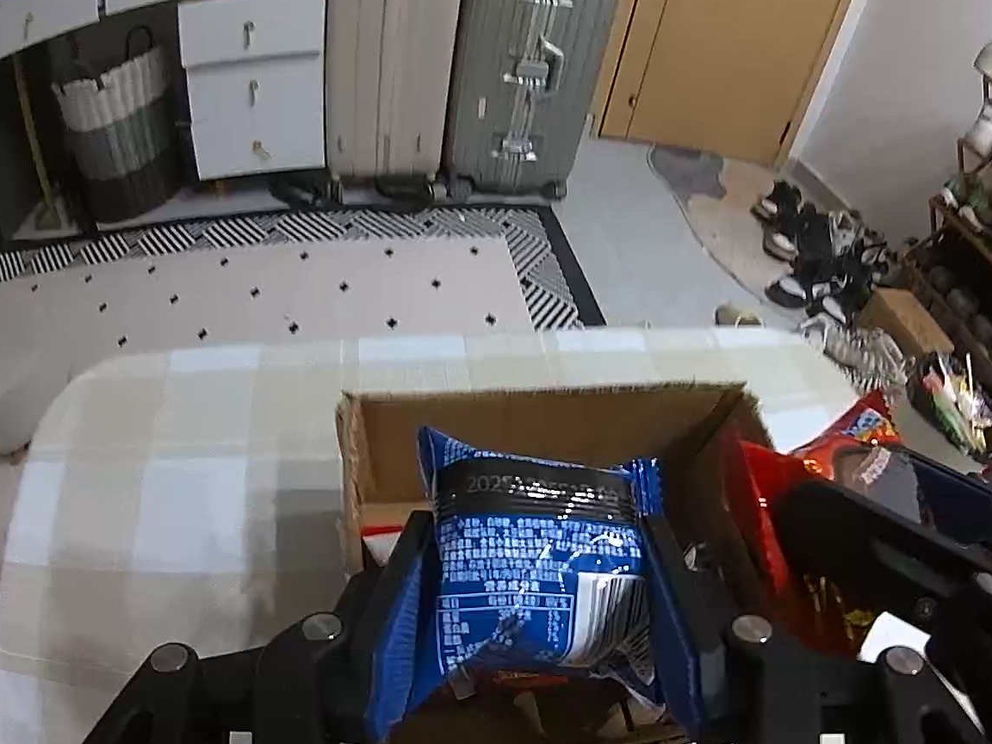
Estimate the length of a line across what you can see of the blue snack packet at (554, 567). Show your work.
Real size ≈ 4.0 cm
Edges: (441, 567), (644, 568)
Size in the image = √((644 - 441)² + (568 - 567)²) = 203 px
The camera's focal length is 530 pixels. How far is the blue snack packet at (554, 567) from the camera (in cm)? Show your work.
Depth = focal length × real size / size in the image = 530 × 4.0 / 203 = 10.4 cm
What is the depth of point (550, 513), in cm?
10.4
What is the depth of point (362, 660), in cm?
6.8
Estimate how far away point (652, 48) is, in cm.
184.0
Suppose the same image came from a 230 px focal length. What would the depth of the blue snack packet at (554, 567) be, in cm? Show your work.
Depth = focal length × real size / size in the image = 230 × 4.0 / 203 = 4.5 cm
